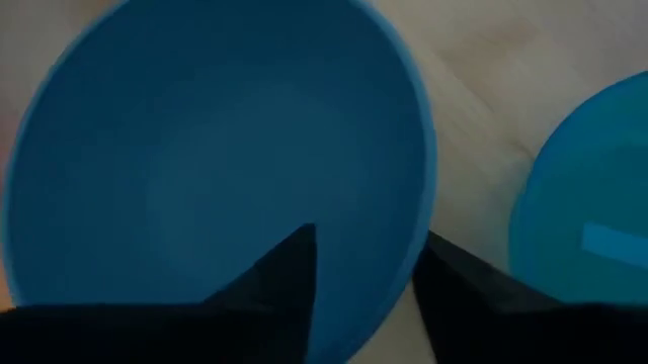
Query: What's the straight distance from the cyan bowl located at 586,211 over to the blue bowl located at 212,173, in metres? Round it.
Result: around 0.17 metres
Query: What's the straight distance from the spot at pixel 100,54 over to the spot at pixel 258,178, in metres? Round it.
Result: around 0.08 metres
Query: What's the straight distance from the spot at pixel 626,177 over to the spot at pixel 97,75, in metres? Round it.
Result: around 0.23 metres
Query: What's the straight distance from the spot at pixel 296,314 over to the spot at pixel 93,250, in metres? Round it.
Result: around 0.11 metres
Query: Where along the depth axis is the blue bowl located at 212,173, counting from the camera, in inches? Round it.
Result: around 6 inches
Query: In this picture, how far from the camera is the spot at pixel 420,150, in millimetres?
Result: around 99 millimetres
